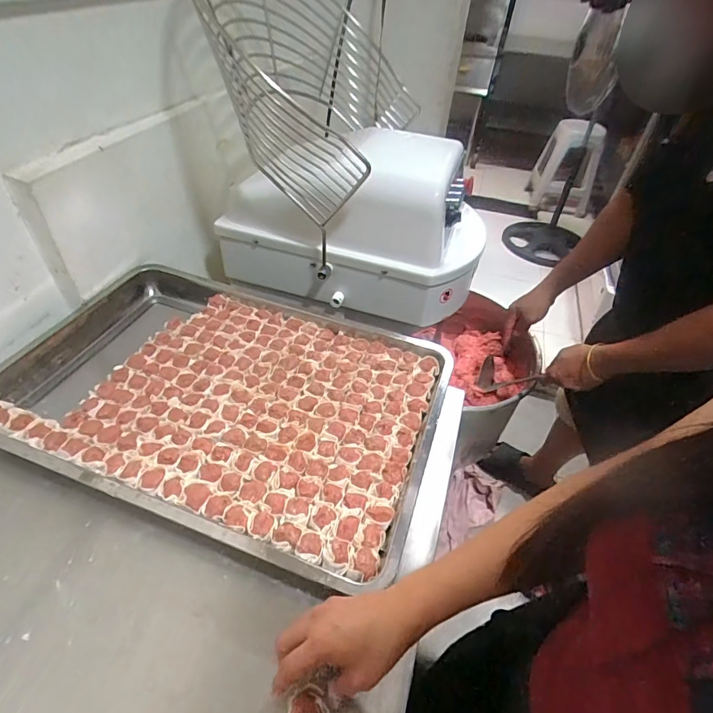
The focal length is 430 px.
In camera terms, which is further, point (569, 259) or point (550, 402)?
point (550, 402)

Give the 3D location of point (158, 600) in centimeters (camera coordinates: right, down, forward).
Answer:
(-20.4, 25.2, 43.9)

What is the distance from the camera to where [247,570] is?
47.1 cm

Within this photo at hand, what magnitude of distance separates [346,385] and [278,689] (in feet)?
1.187

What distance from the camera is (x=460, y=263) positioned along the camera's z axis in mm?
790

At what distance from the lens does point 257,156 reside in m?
0.715

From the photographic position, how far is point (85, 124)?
0.697m

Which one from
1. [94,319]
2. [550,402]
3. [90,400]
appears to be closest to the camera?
[90,400]

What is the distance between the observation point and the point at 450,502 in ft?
4.442

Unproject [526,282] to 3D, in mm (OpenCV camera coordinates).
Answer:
(866, -379, 2168)

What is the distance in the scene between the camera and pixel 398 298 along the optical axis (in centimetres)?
83.0

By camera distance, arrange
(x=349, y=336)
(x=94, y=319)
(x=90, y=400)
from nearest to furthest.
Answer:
(x=90, y=400) → (x=349, y=336) → (x=94, y=319)

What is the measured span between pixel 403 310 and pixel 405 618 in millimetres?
587

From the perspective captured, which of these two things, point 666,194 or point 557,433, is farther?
point 557,433

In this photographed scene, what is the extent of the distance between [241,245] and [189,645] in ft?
2.244

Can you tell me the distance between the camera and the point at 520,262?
226.6cm

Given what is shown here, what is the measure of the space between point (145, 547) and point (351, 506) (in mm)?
237

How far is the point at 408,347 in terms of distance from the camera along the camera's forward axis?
68.3 cm

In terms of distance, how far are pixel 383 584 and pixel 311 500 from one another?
0.405 ft

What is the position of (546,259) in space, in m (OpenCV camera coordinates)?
(1.044, -0.535, 2.337)

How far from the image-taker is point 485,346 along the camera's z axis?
1125 mm

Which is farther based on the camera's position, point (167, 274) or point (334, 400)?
point (167, 274)

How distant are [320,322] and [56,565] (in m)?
0.467
